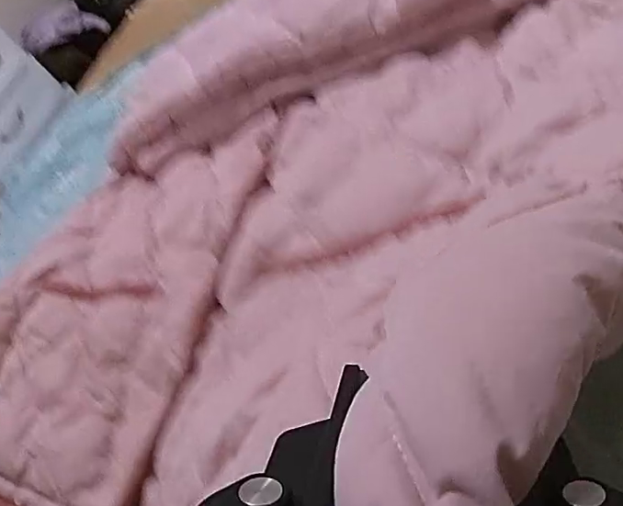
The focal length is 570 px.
Depth to the point at (621,48), please. Reply in plain English. The camera is 23.5 centimetres from the point at (621,48).
From the point at (621,48), how far is the point at (37,462)? Reply in plain English. My estimate is 42.6 centimetres.
What distance separates the point at (366,15) from the camera? Reply in plain English. Maybe 36.8 centimetres.
Which is further into the scene, the point at (198,40) or the point at (37,462)? Reply in plain English. Farther: the point at (198,40)
For this image, determine the depth of the point at (44,154). Reply in plain English. Its depth is about 97.3 centimetres.
What's the z-distance of the point at (354,9) from the camera? Reply in plain English. Looks like 37.4 centimetres.
Distance of the point at (540,436) from the lens? Reply in plain English. About 8.0 centimetres from the camera.
Kindly provide the distance between the point at (540,436) and the point at (366,15). Reply in plain English. They're about 34.8 centimetres apart.
